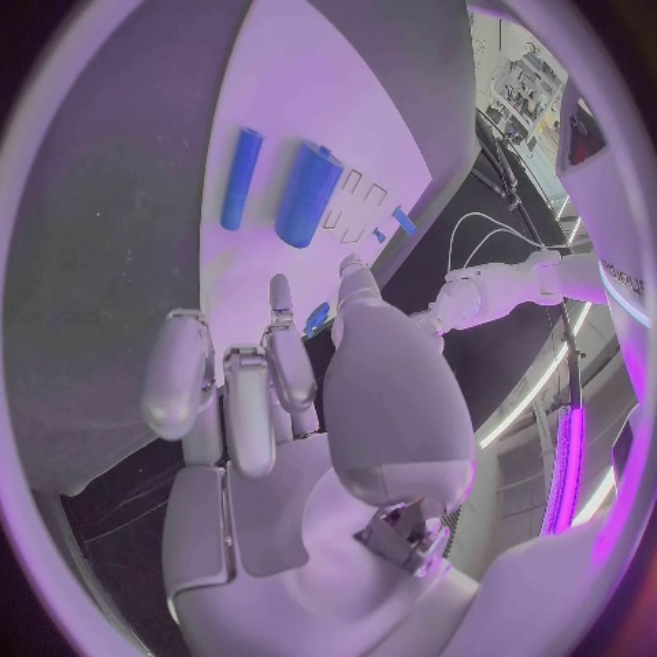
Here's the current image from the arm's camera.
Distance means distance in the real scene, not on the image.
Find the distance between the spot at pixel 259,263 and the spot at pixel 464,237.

80.0 centimetres.

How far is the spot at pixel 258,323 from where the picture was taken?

24.8 centimetres.

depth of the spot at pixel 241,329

22.6 centimetres.

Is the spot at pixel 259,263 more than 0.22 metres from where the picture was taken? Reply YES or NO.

NO.

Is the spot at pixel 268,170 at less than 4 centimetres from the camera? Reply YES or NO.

NO.

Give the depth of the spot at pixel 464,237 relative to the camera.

58.6 centimetres.

